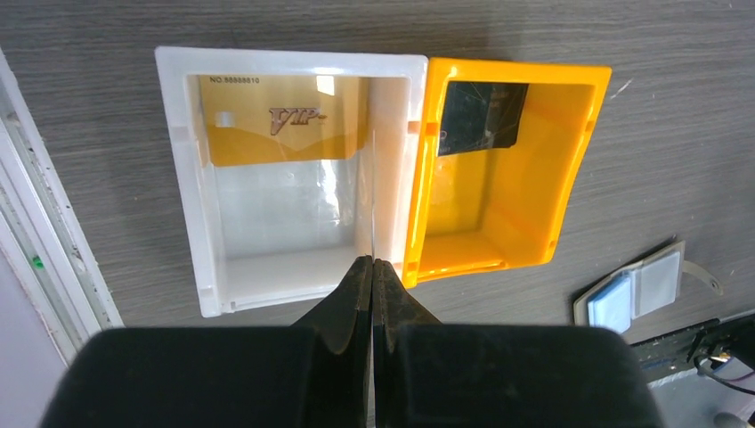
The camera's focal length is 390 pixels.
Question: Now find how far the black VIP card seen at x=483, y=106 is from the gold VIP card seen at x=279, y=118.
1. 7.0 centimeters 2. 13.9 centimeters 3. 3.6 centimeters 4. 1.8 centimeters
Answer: 2. 13.9 centimeters

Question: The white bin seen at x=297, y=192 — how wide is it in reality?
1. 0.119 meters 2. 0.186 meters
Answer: 1. 0.119 meters

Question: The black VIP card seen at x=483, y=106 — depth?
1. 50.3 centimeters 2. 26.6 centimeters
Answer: 2. 26.6 centimeters

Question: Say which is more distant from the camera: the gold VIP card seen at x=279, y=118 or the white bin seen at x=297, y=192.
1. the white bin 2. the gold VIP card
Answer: 1. the white bin

